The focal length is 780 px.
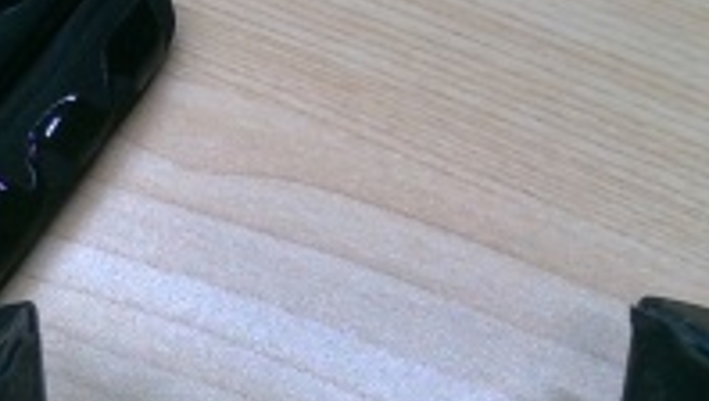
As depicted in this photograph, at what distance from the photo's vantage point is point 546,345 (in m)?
0.114

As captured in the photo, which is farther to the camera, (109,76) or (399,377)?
(109,76)

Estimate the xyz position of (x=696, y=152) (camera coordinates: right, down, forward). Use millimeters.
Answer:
(56, -7, 138)

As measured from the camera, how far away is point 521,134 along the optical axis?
0.137m

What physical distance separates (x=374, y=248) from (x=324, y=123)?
1.02 inches

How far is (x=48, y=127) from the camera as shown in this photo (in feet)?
0.394

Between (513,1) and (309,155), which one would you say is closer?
(309,155)

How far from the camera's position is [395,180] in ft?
0.421

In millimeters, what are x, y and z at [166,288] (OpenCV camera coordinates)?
(-28, 13, 113)

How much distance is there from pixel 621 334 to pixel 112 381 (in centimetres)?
7.4

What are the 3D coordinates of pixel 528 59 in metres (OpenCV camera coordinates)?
(0.030, -0.025, 0.147)

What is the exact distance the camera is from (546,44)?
150 mm

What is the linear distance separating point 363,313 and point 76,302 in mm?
42

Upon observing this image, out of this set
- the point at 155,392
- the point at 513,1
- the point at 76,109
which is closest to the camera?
the point at 155,392

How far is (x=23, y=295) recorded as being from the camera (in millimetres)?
110

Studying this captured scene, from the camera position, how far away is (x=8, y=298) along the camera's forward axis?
0.109 meters

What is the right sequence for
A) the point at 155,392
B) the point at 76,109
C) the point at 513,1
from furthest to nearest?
1. the point at 513,1
2. the point at 76,109
3. the point at 155,392

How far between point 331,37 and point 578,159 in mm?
48

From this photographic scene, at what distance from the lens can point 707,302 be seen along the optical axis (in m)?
0.122

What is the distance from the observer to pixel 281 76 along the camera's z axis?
0.139 metres

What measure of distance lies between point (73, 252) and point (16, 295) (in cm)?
1.1
